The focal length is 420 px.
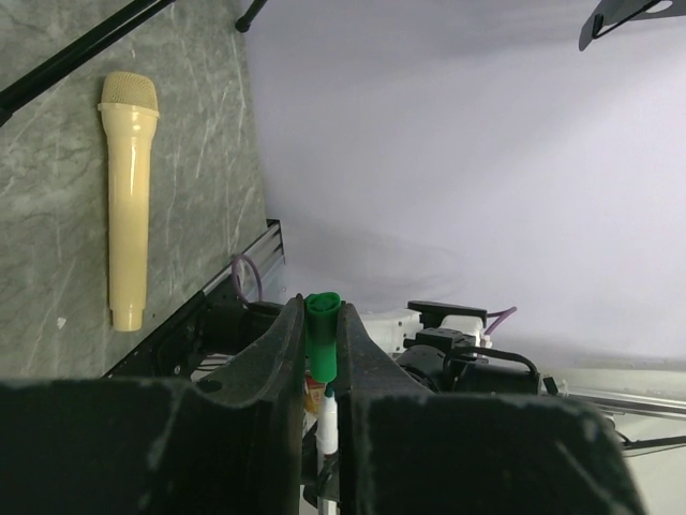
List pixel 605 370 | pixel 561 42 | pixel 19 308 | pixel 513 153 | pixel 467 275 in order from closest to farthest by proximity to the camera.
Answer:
pixel 19 308, pixel 561 42, pixel 513 153, pixel 467 275, pixel 605 370

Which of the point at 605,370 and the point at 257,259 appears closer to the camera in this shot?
the point at 257,259

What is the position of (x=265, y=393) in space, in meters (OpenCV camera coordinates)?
(-0.012, 0.021, 0.067)

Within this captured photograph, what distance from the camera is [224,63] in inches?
22.77

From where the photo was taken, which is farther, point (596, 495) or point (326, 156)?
point (326, 156)

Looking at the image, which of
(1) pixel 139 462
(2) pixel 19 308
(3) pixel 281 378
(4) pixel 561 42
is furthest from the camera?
(4) pixel 561 42

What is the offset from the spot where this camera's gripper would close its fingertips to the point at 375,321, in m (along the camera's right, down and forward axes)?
(0.052, 0.065, 0.423)

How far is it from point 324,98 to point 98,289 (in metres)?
0.45

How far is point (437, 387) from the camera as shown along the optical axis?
1.045 ft

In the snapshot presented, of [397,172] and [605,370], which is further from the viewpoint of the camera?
[605,370]

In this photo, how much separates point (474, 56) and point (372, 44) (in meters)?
0.15

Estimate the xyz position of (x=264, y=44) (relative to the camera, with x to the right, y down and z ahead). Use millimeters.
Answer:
(-122, -340, 657)

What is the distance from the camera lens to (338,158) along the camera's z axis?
715 millimetres

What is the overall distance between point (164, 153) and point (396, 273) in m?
0.47

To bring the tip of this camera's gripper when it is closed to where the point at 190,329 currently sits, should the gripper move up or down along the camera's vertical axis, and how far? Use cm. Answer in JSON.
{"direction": "down", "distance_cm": 6.8}

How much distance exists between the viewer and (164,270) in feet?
1.57

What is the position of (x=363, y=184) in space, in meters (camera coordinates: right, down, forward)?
(0.039, -0.132, 0.728)

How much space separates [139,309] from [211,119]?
0.28m

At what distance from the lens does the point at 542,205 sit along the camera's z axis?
68.7 centimetres

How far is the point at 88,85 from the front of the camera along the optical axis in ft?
1.18

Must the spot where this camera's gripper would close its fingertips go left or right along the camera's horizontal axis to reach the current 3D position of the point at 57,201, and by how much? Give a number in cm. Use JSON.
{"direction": "left", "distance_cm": 22.6}

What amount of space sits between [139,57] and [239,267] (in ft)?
1.05

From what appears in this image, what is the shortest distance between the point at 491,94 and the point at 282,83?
0.33m

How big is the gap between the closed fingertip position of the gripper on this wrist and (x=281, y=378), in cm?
7.1

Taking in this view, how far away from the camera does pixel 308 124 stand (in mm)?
698

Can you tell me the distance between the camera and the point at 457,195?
0.71m

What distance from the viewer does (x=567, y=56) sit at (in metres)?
0.58
